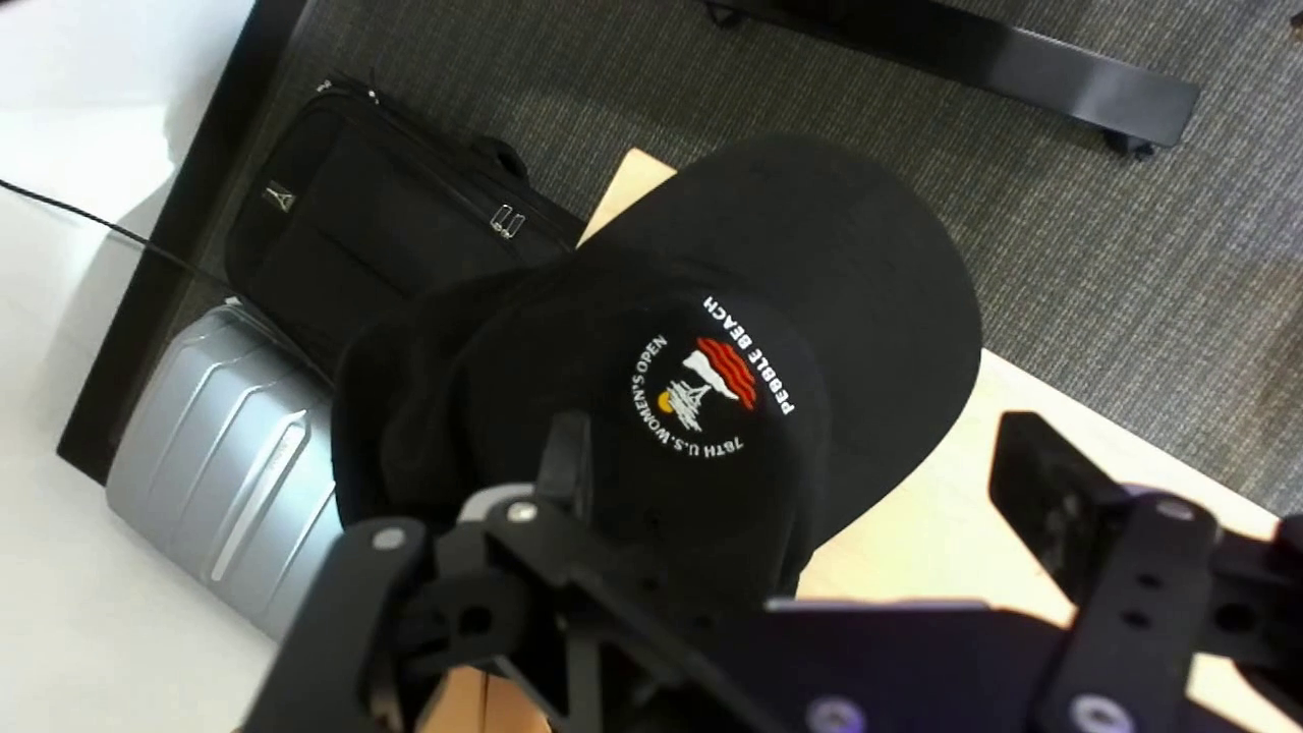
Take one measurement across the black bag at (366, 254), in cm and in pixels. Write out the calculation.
Actual size ≈ 34.1 cm
Endpoints: (288, 339), (467, 146)
Size in the image = √((467 - 288)² + (339 - 146)²) = 263 px
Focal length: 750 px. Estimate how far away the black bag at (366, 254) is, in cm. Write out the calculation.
Depth = focal length × actual size / size in the image = 750 × 34.1 / 263 = 97.2 cm
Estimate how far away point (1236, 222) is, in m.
0.988
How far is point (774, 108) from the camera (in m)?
1.069
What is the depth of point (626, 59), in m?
1.094
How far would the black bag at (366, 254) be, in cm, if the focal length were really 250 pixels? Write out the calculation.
Depth = focal length × actual size / size in the image = 250 × 34.1 / 263 = 32.4 cm
